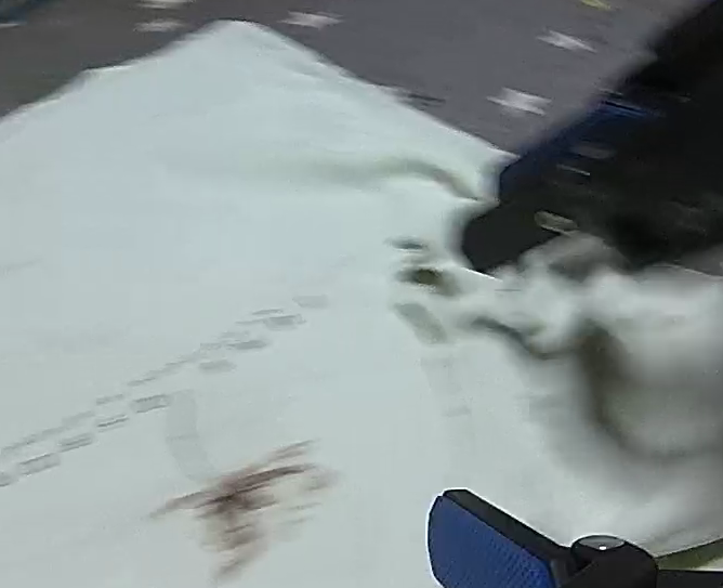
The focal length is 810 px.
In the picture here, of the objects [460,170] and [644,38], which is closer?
[460,170]

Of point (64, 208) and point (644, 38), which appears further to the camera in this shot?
point (644, 38)

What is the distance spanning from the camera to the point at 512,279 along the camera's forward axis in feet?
0.888

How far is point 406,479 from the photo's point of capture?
20.9cm

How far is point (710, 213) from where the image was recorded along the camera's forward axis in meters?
0.177

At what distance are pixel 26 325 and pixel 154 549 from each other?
0.355ft

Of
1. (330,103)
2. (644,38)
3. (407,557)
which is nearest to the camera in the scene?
(407,557)

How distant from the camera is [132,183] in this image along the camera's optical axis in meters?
0.328

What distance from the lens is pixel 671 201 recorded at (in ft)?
0.613

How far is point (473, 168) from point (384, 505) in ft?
0.528

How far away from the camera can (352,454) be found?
216 millimetres

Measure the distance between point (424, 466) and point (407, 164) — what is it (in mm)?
151

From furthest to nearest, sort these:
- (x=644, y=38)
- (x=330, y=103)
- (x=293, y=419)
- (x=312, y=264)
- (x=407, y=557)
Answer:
(x=644, y=38), (x=330, y=103), (x=312, y=264), (x=293, y=419), (x=407, y=557)

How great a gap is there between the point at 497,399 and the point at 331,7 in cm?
33.0

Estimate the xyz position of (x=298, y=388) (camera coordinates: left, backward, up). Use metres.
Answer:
(0.018, -0.236, -0.028)

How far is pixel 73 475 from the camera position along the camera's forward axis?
210mm

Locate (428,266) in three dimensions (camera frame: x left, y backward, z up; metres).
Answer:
(-0.023, -0.276, 0.009)

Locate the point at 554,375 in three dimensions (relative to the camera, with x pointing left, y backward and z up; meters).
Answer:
(-0.058, -0.236, -0.024)

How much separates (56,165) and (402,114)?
0.159 m

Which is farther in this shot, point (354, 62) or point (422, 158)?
point (354, 62)

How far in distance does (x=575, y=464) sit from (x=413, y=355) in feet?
0.200

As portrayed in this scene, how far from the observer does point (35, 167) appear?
345 millimetres

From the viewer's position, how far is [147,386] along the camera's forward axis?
0.776 ft
